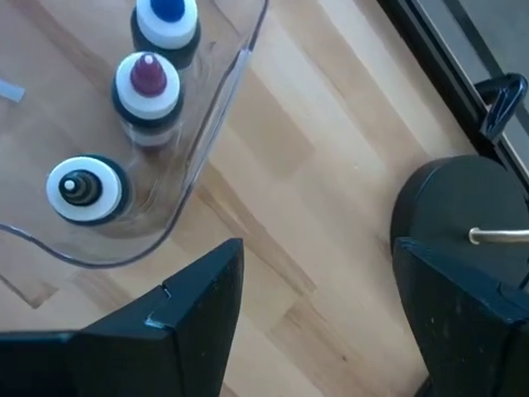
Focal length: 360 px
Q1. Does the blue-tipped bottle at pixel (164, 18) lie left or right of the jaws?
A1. left

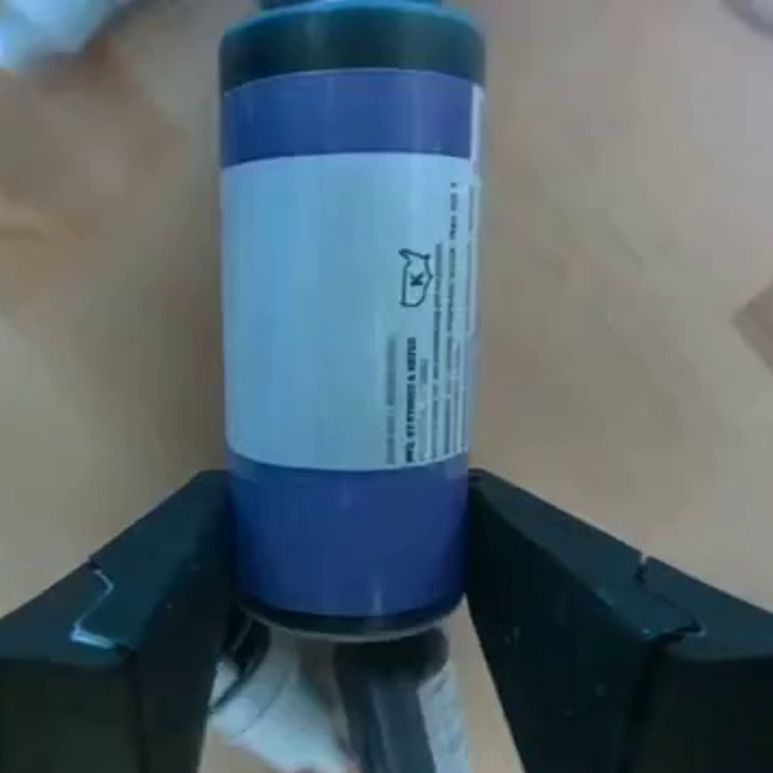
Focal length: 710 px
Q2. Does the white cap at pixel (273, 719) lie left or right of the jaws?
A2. left

